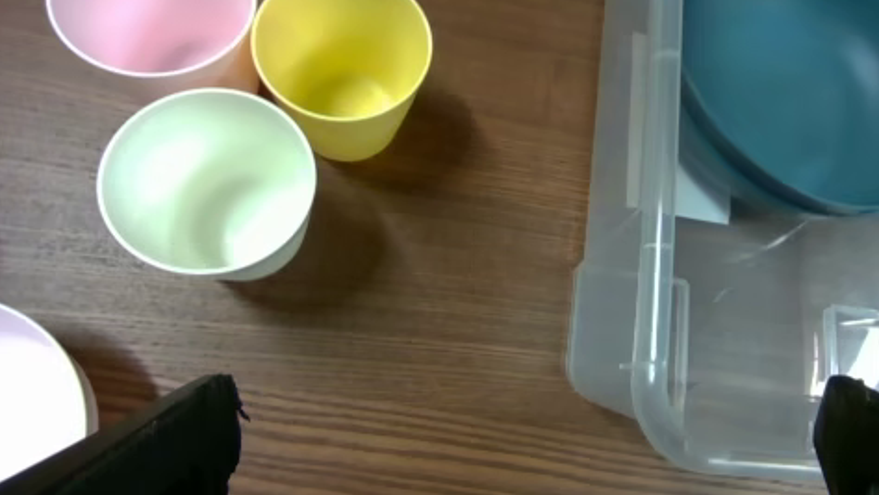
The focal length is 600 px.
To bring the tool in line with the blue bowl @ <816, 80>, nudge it right.
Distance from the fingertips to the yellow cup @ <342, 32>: 26.4 cm.
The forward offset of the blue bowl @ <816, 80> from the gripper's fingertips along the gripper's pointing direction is 33.4 cm.
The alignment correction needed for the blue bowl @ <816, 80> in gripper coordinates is 19.6 cm right and 4.0 cm down.
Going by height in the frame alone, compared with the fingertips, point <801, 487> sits lower.
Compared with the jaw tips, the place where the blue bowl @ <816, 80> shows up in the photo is higher.
